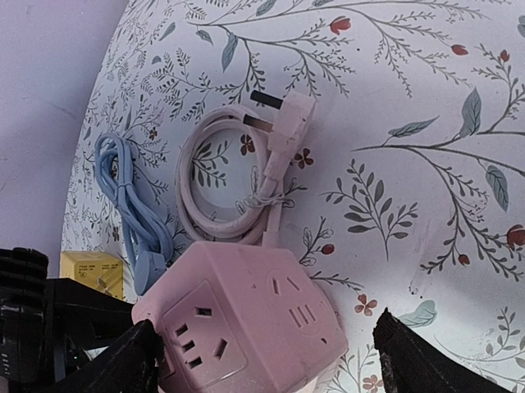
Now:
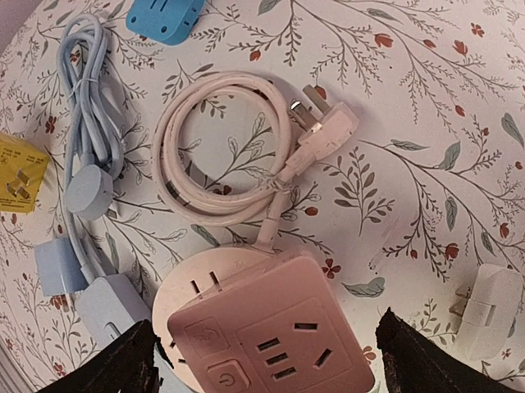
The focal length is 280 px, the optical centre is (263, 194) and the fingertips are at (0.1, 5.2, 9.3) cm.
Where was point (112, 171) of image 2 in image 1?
[163, 251]
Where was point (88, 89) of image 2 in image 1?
[124, 193]
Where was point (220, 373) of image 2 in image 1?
out of view
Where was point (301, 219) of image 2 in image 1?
[320, 260]
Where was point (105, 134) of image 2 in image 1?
[148, 223]
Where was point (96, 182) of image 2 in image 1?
[146, 264]
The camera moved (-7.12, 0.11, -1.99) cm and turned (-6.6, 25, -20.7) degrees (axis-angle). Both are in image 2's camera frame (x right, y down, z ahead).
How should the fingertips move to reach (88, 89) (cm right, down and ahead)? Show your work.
Match in image 1: (124, 193)
Lens distortion: too large to triangulate
Depth by eye ~ 18.2 cm
Right of the camera ~ -14.0 cm
Down from the camera ~ -8.4 cm
From the fingertips = (right, down, depth) - fingertips = (-14.0, -8.4, 18.2) - (0.1, 5.2, 9.3) = (-14.1, -13.6, 8.9) cm
Between the fingers? no
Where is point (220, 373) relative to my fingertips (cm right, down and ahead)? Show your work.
Match in image 1: out of view, so can't triangulate
Depth by eye ~ 8.3 cm
Right of the camera ~ -1.5 cm
Down from the camera ~ 6.2 cm
From the fingertips = (right, down, depth) - fingertips = (-1.5, 6.2, 8.3) - (0.1, 5.2, 9.3) = (-1.6, 1.0, -1.0) cm
Between the fingers? yes
